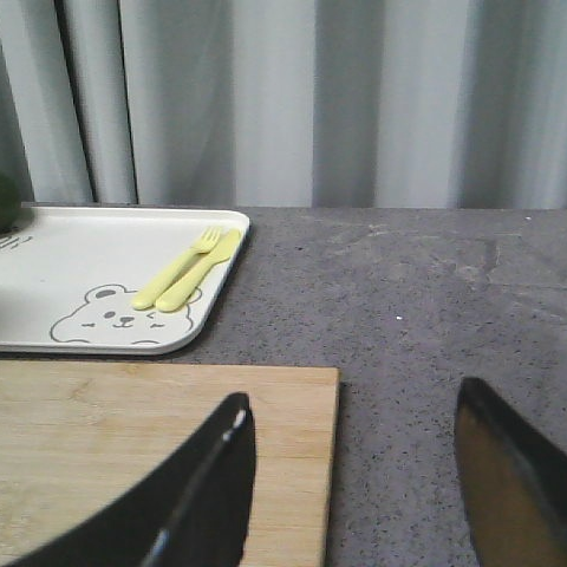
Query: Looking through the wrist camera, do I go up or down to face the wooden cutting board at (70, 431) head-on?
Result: Down
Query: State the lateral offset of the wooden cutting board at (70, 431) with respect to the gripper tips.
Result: 174 millimeters left
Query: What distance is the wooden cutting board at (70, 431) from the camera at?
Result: 357 millimeters
